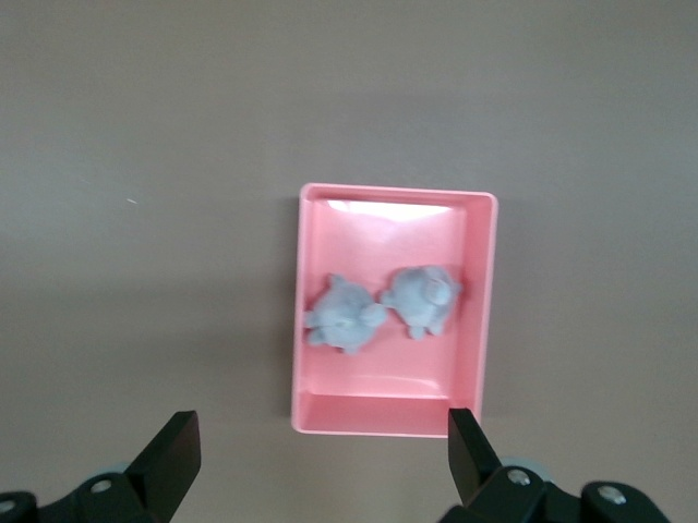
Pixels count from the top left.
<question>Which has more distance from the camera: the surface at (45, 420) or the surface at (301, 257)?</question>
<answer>The surface at (45, 420).</answer>
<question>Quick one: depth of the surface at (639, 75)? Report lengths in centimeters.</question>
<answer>Approx. 59.6 cm.</answer>
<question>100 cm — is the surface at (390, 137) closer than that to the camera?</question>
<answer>Yes.</answer>
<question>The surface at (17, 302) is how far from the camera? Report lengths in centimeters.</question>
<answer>Approx. 62.1 cm.</answer>
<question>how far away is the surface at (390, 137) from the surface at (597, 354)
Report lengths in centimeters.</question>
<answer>Approx. 45.5 cm.</answer>
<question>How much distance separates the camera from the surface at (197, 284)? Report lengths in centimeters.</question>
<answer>Approx. 62.2 cm.</answer>
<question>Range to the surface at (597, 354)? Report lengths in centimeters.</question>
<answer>Approx. 64.3 cm.</answer>
